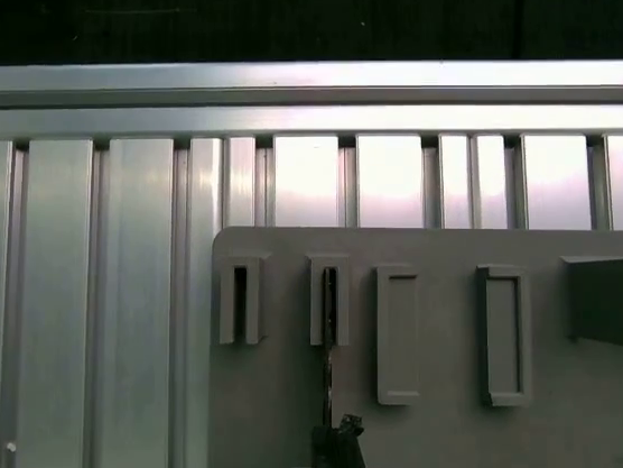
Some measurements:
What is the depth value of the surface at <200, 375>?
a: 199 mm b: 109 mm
a: 199 mm

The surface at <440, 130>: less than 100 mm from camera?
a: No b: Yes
a: No

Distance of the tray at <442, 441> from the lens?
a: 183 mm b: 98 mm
a: 183 mm

